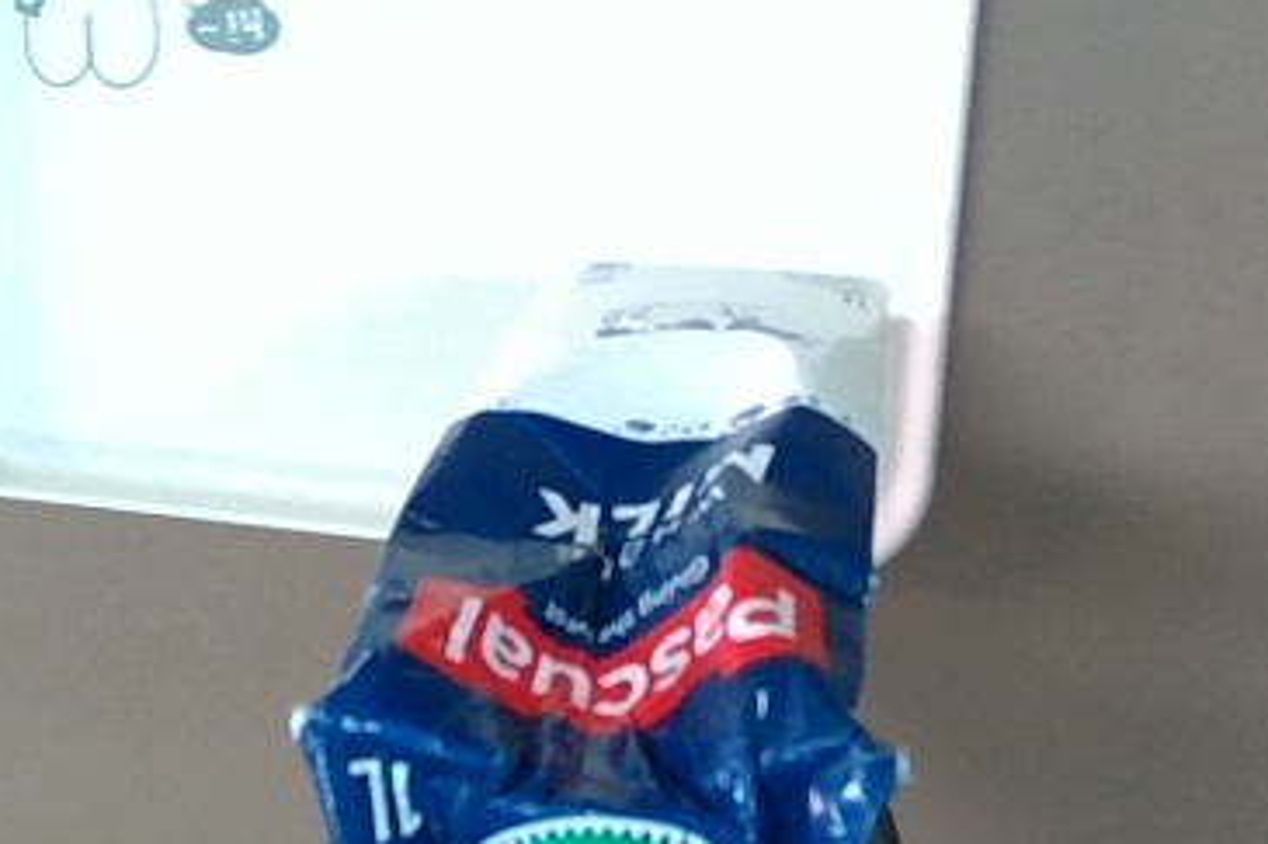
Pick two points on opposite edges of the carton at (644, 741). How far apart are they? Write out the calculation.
Real span ≈ 5.5 cm
Edge pixels: (300, 741), (877, 741)
Span in the image = 877 - 300 = 577 px
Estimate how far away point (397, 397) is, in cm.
38.0
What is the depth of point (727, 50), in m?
0.348
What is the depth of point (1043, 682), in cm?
36.7
